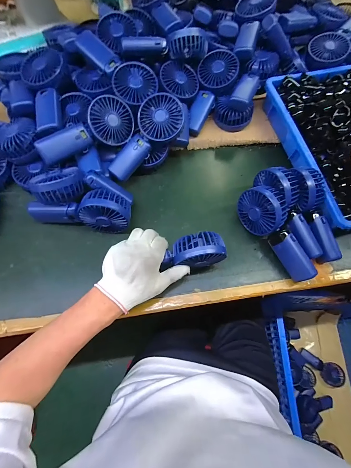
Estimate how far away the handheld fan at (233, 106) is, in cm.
53.0
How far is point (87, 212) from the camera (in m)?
0.39
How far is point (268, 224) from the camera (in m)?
0.40
